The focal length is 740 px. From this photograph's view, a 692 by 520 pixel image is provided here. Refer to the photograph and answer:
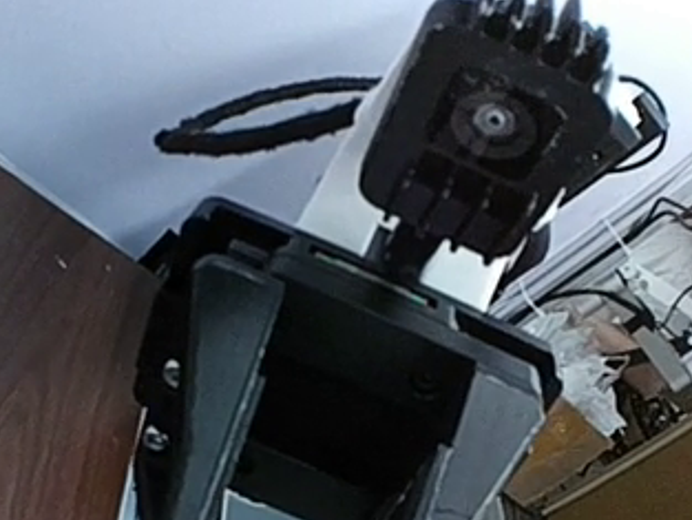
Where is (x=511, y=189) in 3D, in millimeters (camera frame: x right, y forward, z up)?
(30, 134, 13)

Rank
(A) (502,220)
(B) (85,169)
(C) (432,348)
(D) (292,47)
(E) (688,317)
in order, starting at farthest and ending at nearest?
1. (E) (688,317)
2. (B) (85,169)
3. (D) (292,47)
4. (C) (432,348)
5. (A) (502,220)

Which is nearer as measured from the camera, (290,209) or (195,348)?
(195,348)

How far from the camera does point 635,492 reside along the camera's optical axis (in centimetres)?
269.7

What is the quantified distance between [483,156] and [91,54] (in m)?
0.58

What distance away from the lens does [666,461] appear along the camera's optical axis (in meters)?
2.68

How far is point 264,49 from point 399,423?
1.702ft

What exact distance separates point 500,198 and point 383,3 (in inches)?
20.78

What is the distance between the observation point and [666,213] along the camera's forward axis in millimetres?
700

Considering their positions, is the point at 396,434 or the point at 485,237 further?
the point at 396,434

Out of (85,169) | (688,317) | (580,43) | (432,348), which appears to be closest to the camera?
(580,43)

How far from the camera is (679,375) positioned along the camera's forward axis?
0.82 metres

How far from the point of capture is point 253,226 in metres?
0.18

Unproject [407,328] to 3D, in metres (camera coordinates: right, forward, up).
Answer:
(0.013, 0.160, -0.015)

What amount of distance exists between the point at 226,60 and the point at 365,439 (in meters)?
0.52

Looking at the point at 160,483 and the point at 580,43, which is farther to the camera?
the point at 160,483

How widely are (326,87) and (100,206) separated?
9.85 inches

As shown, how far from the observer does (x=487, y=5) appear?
0.11 m

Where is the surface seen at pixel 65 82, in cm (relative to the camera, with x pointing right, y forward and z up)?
(-25.0, 63.5, 16.8)

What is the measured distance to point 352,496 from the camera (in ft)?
0.61

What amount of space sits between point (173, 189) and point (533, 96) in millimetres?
615

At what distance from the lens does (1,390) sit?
1.493ft

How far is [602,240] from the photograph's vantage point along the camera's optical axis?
73.5 cm
